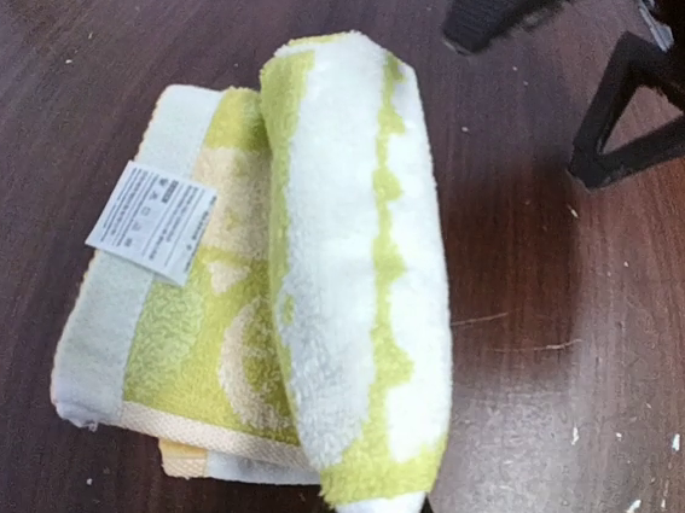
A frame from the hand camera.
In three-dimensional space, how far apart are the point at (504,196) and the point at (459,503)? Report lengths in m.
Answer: Approximately 0.113 m
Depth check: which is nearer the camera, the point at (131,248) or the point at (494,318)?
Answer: The point at (131,248)
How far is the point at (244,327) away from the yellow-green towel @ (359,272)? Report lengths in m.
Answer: Approximately 0.037 m
